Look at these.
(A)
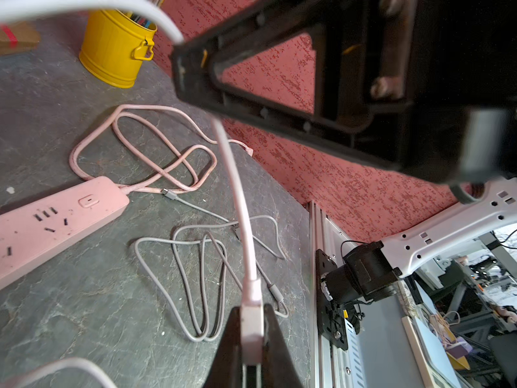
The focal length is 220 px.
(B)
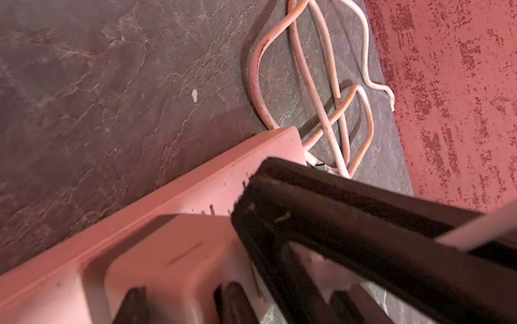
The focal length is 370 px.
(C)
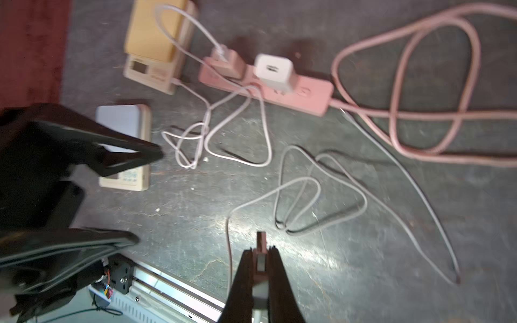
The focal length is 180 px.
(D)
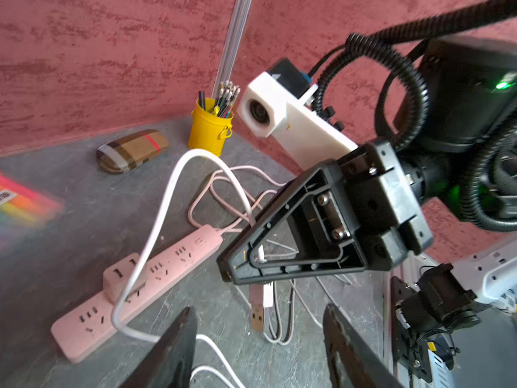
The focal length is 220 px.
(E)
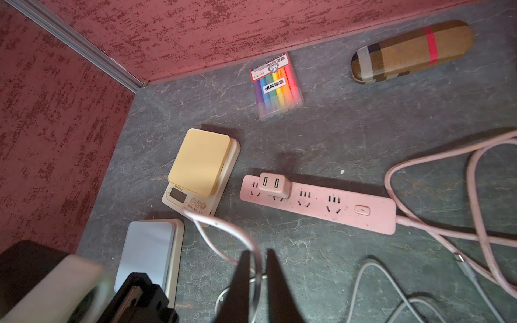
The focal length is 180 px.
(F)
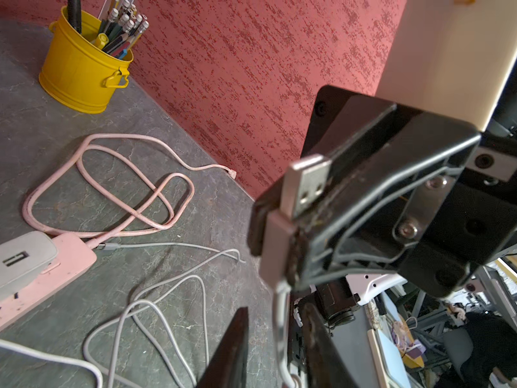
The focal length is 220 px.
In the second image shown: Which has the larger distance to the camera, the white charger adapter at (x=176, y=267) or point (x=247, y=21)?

point (x=247, y=21)

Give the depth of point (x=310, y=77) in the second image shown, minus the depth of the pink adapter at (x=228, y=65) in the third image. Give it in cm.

6.7

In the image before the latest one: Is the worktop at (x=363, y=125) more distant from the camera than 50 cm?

No.

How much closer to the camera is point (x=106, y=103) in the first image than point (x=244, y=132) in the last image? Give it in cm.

30.0

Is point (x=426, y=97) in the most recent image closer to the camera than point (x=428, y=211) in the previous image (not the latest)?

Yes.

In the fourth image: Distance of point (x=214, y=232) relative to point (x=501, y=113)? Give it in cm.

36.5

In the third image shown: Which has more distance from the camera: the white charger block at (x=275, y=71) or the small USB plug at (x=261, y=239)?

white charger block

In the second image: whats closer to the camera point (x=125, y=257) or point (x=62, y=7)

point (x=125, y=257)

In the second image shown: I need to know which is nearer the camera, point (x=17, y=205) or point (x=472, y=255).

point (x=472, y=255)

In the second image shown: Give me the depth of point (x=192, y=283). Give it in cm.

9.6

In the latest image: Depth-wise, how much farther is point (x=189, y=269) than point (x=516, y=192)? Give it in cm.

29.7

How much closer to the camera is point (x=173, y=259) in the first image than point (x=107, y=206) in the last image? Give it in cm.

5.9

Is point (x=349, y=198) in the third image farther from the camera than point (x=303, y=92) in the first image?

No.

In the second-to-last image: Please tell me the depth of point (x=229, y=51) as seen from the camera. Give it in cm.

50.0

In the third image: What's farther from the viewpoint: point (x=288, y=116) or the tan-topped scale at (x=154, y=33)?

tan-topped scale at (x=154, y=33)

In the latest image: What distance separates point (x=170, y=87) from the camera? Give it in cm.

64.2

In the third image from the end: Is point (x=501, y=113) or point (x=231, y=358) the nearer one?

point (x=501, y=113)

